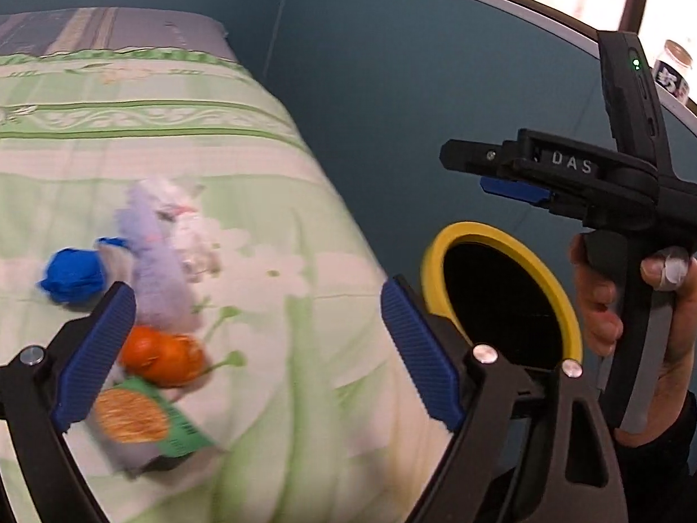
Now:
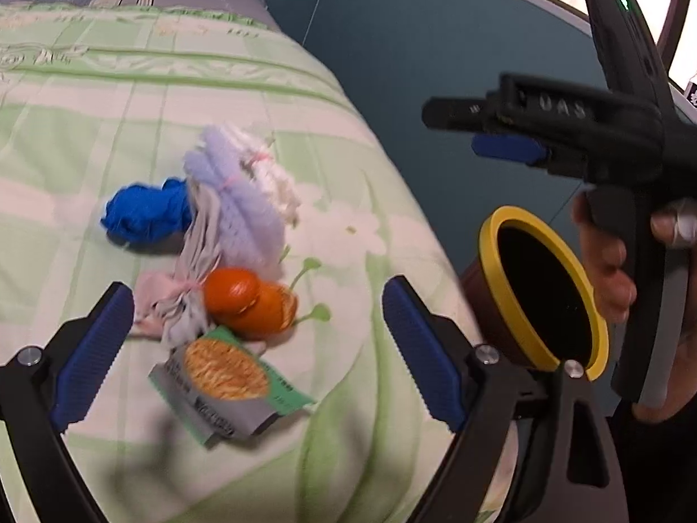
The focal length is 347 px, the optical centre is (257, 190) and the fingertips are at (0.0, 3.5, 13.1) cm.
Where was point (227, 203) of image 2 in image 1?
[143, 263]
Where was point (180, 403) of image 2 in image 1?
[95, 441]
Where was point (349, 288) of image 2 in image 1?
[266, 333]
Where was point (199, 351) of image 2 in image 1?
[106, 400]
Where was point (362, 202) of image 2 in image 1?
[288, 243]
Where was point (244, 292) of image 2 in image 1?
[147, 347]
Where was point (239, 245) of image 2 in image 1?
[152, 302]
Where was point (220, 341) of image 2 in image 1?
[129, 390]
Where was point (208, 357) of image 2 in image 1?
[113, 405]
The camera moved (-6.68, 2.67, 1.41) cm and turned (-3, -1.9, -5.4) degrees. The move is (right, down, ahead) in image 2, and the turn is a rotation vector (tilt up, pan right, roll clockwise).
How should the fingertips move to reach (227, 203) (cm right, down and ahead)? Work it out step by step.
Same point in image 1: (143, 263)
Lens distortion: too large to triangulate
Depth ≈ 25.7 cm
Right of the camera = (x - centre x) × depth / focal length = (227 - 257) × 25.7 / 347 = -2.2 cm
Down from the camera = (y - centre y) × depth / focal length = (203 - 190) × 25.7 / 347 = 1.0 cm
Offset = (right, down, depth) - fingertips = (-2.2, 1.0, 25.7) - (0.0, 3.5, 13.1) = (-2.2, -2.5, 12.6) cm
Is that point where the fingertips would close? no
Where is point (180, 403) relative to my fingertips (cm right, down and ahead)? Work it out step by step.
Same point in image 1: (95, 441)
Lens distortion: too large to triangulate
Depth ≈ 15.5 cm
Right of the camera ≈ -4.1 cm
Down from the camera ≈ 11.2 cm
Offset = (right, down, depth) - fingertips = (-4.1, 11.2, 15.5) - (0.0, 3.5, 13.1) = (-4.1, 7.7, 2.4) cm
Is that point where the fingertips would close? no
